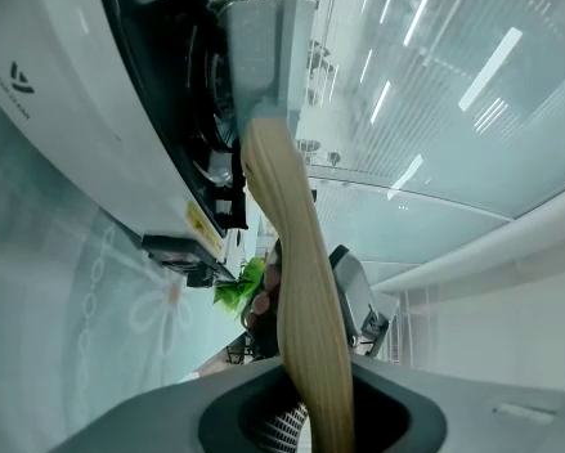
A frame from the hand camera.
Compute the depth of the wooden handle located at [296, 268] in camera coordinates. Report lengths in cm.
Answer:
About 7.6 cm.
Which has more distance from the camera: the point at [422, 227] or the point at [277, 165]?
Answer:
The point at [422, 227].
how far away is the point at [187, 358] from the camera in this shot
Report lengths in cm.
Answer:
About 23.7 cm.
